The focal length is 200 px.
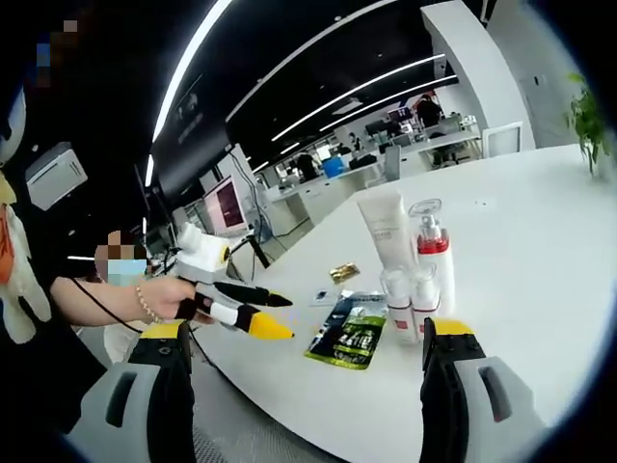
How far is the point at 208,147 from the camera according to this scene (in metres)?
0.634

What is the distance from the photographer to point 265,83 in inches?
111.68

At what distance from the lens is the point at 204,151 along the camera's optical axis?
2.140 ft

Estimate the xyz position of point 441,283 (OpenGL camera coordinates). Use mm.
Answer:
(159, -59, -196)

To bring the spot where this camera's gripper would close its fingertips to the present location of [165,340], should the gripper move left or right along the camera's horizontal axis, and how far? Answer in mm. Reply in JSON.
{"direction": "left", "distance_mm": 81}

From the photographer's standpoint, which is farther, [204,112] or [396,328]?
[204,112]

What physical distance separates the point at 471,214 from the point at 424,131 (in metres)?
3.537

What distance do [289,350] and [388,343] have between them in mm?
171

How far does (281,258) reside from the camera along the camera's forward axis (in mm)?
771

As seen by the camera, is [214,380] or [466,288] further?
[214,380]

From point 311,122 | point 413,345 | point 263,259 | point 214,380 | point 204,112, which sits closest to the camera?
point 413,345

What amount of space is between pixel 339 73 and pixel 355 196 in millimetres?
3646

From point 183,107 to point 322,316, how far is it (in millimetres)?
893

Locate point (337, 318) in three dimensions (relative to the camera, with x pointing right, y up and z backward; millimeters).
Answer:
(57, -153, -337)

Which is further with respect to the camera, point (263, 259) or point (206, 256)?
point (263, 259)

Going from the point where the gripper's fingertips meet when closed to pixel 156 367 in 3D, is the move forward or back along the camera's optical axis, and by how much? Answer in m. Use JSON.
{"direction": "back", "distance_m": 0.075}

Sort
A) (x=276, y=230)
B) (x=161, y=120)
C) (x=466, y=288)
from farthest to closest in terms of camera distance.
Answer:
(x=276, y=230) > (x=161, y=120) > (x=466, y=288)

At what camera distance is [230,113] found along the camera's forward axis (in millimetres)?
3201

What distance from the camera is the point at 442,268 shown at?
18.9 cm

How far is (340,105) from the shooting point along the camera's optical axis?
16.749 feet

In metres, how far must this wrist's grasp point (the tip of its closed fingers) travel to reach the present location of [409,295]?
0.111

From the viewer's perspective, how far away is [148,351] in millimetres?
60

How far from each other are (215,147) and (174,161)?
1.067 ft

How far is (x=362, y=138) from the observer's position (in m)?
5.375

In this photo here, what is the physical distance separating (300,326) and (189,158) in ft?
2.478

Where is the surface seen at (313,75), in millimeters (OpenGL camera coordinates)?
(157, 2993, -3059)

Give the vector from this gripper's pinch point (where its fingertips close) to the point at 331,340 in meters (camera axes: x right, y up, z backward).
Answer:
(0.030, -0.119, -0.169)
